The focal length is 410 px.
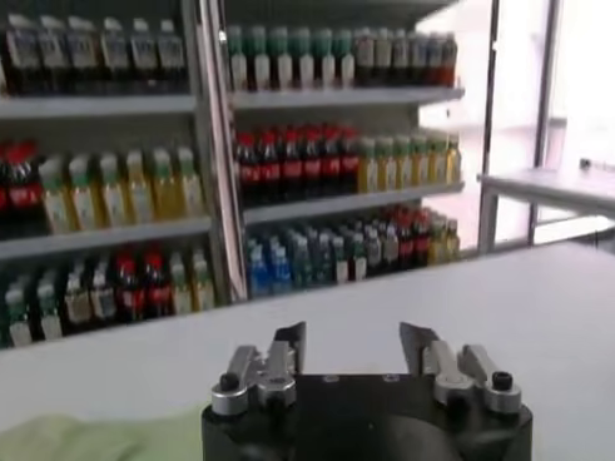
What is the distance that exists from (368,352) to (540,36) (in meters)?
2.530

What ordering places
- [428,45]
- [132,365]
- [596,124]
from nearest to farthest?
1. [132,365]
2. [428,45]
3. [596,124]

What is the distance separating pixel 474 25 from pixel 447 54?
78.6 cm

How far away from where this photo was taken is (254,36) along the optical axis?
1.276 metres

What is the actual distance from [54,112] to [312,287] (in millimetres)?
927

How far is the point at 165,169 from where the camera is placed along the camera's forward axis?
1251mm

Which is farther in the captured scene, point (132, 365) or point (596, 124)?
point (596, 124)

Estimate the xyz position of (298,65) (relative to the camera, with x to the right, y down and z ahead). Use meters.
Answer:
(-0.026, -0.527, 1.334)

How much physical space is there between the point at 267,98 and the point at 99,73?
46.7cm

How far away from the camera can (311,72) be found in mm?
1344

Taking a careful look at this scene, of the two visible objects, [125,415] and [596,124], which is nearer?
[125,415]

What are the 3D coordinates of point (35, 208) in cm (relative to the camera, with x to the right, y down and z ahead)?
(-74.0, -5.9, 115.7)

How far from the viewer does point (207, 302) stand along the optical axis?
1347 mm

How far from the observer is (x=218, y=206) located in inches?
48.50

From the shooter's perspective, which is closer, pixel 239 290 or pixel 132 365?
pixel 132 365

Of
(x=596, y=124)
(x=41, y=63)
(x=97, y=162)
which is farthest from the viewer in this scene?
(x=596, y=124)

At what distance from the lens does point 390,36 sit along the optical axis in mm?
1412

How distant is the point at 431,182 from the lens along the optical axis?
1.570 metres

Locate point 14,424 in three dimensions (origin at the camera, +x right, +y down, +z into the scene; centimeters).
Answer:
(-24.4, 16.2, 35.2)

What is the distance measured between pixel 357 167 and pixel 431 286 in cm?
94.8

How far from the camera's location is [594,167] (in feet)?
4.825

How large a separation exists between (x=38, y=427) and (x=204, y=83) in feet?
3.208

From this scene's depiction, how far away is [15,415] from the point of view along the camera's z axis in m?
0.362
